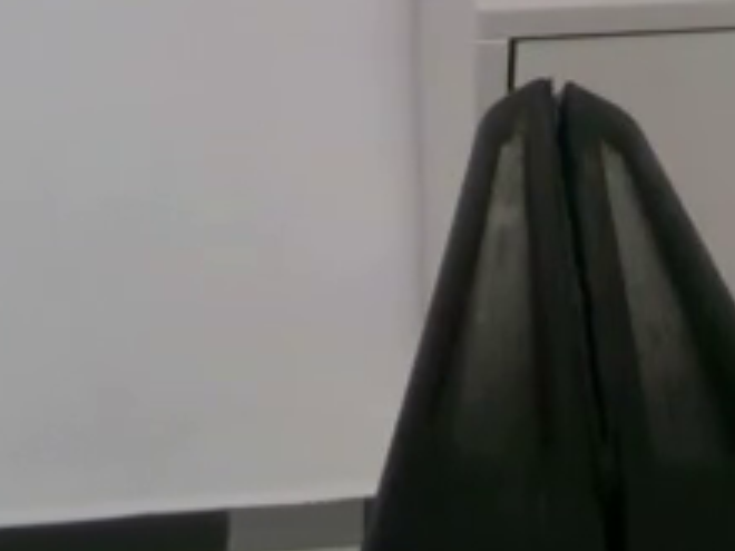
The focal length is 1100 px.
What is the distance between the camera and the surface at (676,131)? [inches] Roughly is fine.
12

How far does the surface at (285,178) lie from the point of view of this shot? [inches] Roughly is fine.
26

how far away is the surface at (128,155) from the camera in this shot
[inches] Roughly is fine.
26

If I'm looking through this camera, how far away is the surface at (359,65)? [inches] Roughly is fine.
24

